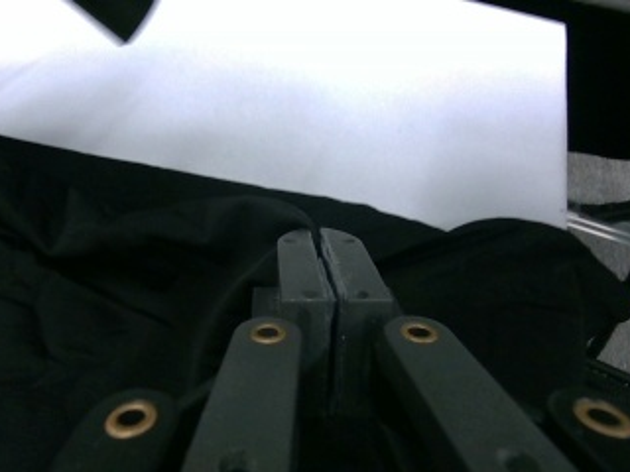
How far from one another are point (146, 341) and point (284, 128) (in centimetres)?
14.4

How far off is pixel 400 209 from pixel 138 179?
126 mm

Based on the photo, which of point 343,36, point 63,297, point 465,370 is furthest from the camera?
point 343,36

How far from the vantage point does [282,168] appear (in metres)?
0.217

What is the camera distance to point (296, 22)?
30.2cm

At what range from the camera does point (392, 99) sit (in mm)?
267

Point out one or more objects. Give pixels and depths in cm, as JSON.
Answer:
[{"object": "dark cloth", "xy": [63, 295], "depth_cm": 14.0}]

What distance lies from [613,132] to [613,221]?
24.7 cm

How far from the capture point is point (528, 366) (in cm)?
16.9

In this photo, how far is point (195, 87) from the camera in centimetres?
24.4

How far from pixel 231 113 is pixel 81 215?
0.102 metres

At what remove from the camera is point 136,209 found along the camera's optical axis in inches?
7.23

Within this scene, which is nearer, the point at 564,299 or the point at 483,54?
the point at 564,299

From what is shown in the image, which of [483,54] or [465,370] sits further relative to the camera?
[483,54]

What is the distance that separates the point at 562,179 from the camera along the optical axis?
0.800 ft

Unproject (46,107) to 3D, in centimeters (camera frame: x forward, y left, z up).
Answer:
(21.5, 14.3, 6.9)

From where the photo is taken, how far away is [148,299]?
14.7cm

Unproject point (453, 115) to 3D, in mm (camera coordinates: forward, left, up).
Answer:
(266, -84, 73)
